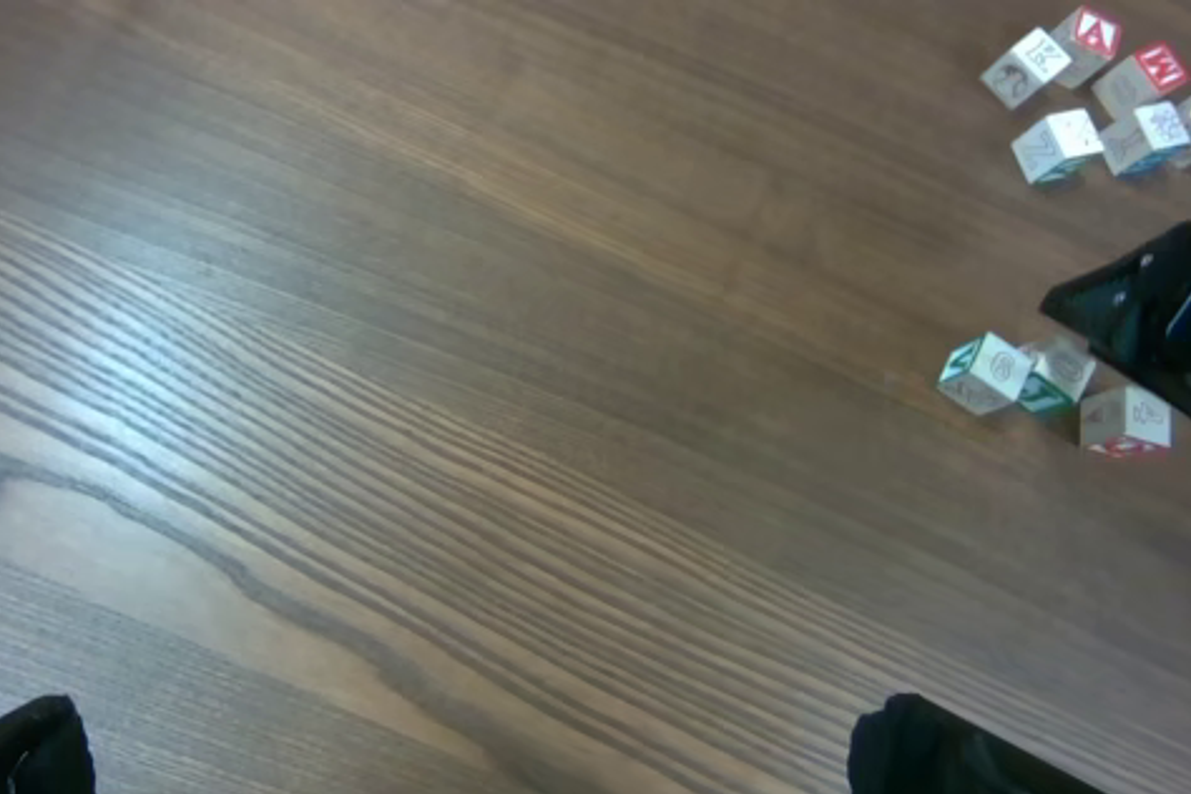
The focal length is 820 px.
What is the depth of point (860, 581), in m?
0.429
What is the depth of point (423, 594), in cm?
39.4
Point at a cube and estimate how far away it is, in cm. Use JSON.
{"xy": [981, 375], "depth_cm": 43.6}
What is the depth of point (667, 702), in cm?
39.8
